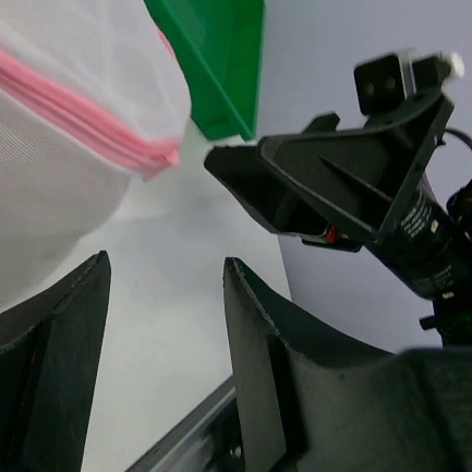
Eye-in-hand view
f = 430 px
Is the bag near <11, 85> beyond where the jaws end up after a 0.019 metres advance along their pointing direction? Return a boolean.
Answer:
true
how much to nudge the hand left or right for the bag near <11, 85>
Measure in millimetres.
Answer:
Close to 50 millimetres left.
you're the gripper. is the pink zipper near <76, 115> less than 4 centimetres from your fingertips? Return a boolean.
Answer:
false
